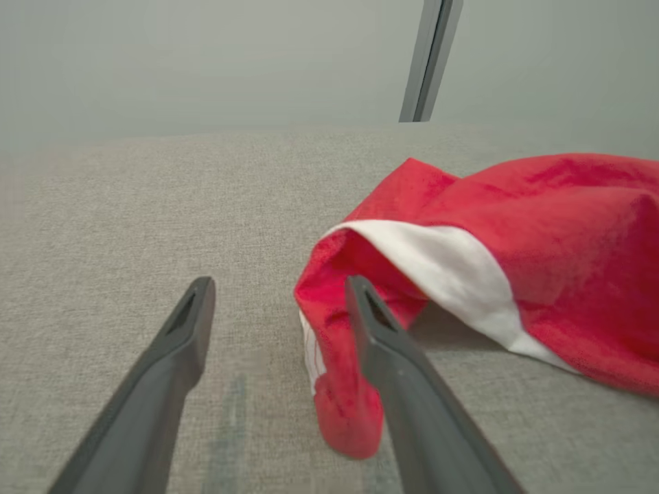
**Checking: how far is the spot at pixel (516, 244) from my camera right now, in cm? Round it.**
Maybe 12cm.

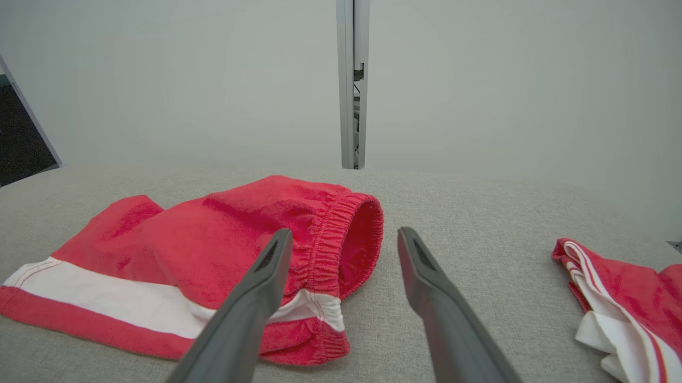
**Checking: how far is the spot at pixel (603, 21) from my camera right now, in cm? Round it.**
Maybe 49cm.

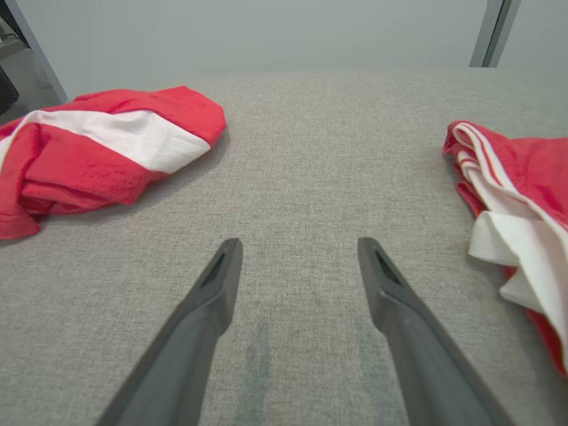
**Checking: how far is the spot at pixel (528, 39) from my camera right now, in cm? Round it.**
Maybe 57cm.

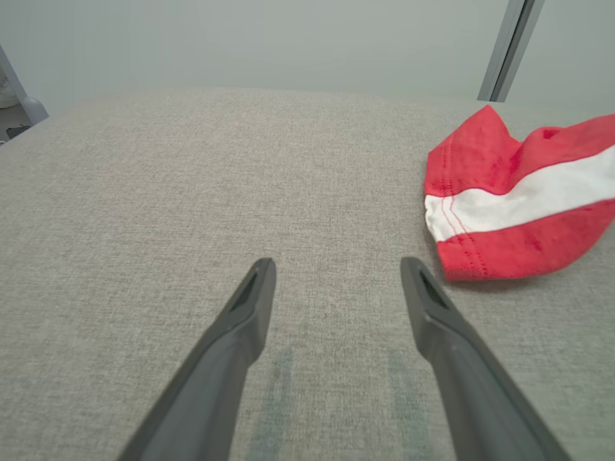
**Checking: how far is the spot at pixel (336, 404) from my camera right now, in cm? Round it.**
Maybe 12cm.

